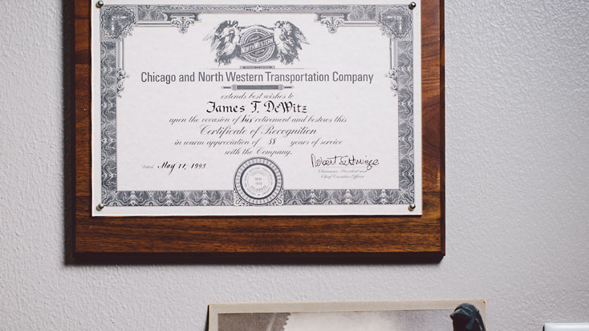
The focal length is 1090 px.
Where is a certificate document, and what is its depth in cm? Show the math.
Pixel: (257, 105)
Opposite edges: (93, 105), (420, 107)
Apparent span = sqrt((420 - 93)^2 + (107 - 105)^2) = 327 px
Physical span ≈ 30.2 cm
Distance = focal length * physical span / apparent span = 1090 * 30.2 / 327 = 100.7 cm
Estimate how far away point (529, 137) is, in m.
1.03
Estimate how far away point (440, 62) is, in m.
1.01
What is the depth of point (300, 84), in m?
1.01
